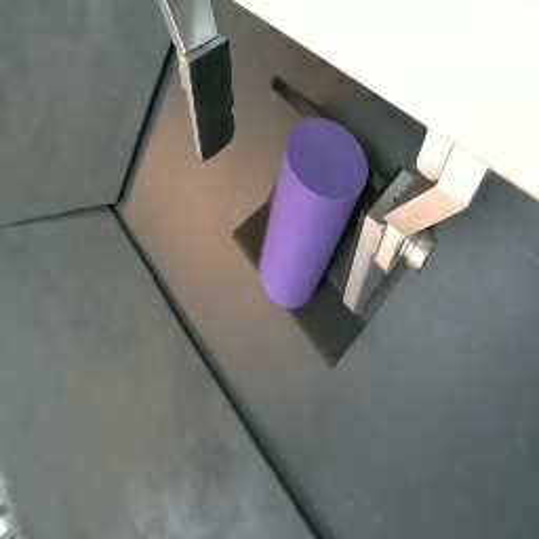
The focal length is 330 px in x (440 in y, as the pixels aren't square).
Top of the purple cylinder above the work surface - 0.103 m
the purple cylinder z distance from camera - 0.183 m
